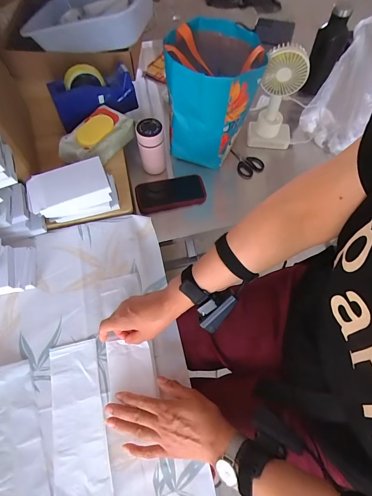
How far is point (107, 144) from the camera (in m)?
0.662
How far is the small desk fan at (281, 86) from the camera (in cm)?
71.6
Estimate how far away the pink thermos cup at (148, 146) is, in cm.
71.2
